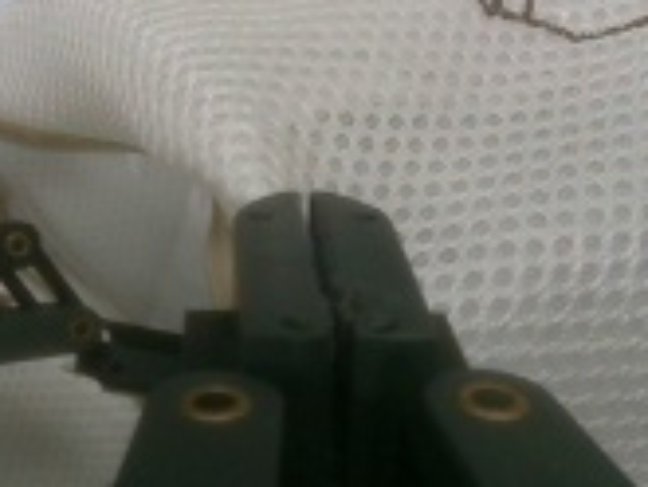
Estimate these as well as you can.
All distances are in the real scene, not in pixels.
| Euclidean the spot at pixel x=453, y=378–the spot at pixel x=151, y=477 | 3 centimeters |
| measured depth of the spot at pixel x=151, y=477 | 7 centimeters |
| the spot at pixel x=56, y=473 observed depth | 23 centimeters |
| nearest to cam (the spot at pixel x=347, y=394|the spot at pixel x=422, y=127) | The spot at pixel x=347, y=394 |
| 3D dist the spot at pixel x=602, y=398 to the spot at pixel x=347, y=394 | 8 centimeters |
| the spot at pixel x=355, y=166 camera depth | 16 centimeters |
